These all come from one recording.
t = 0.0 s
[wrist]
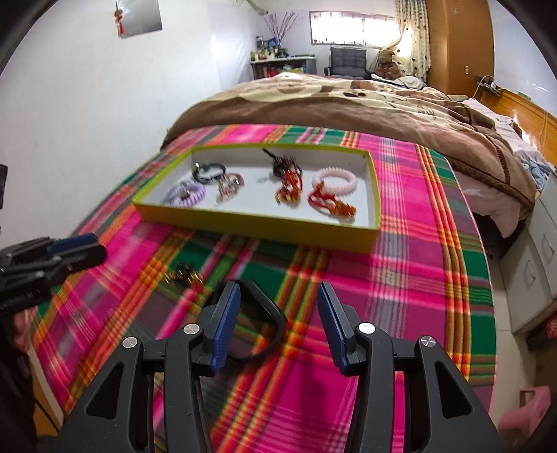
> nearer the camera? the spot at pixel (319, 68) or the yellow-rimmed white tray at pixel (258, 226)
the yellow-rimmed white tray at pixel (258, 226)
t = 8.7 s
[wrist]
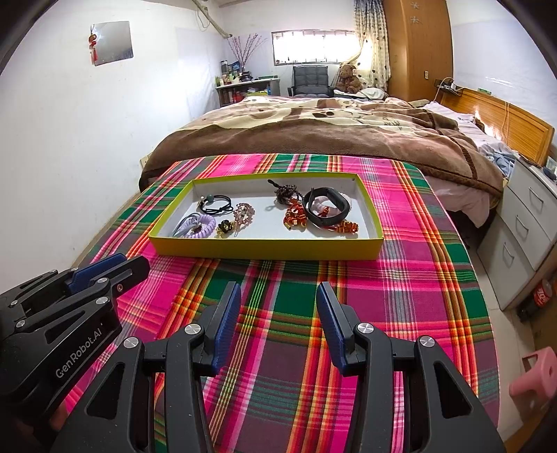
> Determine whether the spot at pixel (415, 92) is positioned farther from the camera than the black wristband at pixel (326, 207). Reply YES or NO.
YES
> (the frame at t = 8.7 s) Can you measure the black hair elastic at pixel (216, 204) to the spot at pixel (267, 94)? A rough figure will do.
246 cm
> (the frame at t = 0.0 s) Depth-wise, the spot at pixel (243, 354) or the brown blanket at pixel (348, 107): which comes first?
the spot at pixel (243, 354)
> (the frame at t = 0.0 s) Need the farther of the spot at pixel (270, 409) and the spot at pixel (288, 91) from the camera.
the spot at pixel (288, 91)
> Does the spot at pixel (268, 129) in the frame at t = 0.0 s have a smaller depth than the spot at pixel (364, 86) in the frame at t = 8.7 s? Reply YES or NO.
YES
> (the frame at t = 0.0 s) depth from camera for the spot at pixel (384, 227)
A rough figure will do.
20 cm
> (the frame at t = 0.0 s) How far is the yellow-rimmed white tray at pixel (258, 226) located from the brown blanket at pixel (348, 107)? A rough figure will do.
76 cm
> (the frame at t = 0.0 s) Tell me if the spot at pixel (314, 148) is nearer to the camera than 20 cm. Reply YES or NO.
NO
